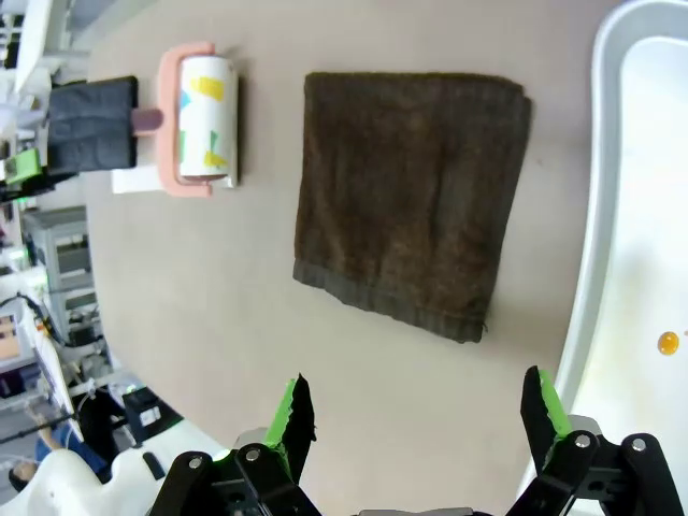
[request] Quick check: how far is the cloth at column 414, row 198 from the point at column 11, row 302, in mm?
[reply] 2500 mm
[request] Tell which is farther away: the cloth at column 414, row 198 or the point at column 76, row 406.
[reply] the point at column 76, row 406
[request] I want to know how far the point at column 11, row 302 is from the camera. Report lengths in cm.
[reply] 174.2 cm
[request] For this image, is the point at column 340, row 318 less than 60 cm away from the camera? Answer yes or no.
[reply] yes
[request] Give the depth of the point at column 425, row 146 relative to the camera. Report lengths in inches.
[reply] 8.9 in
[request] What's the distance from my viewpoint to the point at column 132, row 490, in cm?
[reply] 51.7 cm
